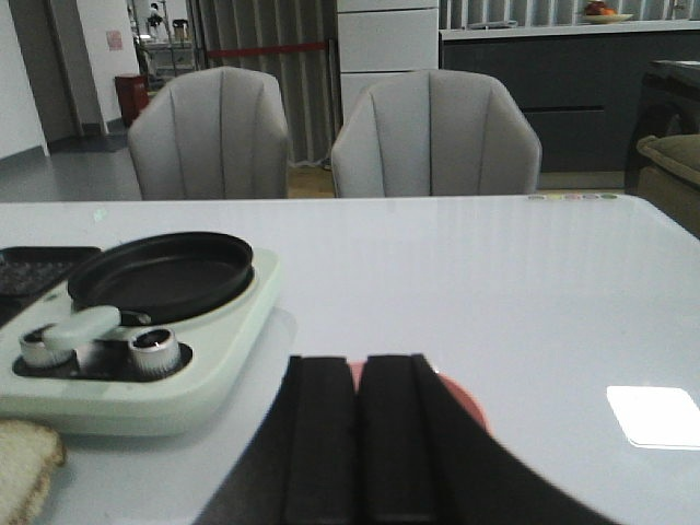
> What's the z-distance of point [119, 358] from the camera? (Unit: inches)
15.9 in.
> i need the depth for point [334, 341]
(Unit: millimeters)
524 mm.
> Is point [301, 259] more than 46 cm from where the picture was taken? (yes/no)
Yes.
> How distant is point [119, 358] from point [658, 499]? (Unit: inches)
14.8 in.
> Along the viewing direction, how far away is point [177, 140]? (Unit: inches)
65.6 in.
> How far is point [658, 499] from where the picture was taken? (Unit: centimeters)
33.9 cm.
